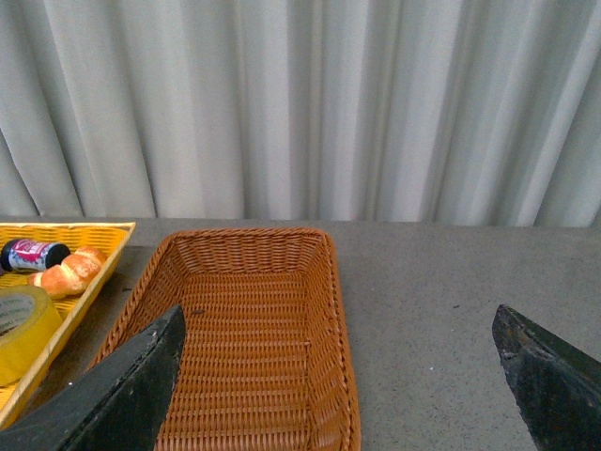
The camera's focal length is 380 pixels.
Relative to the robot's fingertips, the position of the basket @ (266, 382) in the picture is lower.
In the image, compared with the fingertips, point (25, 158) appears higher.
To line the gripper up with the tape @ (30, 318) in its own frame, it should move 298 mm to the left and 211 mm down.
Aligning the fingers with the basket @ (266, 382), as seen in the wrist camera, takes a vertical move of 263 mm down.
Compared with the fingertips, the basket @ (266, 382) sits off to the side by 45 mm to the left.
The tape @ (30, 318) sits 396 mm from the camera.
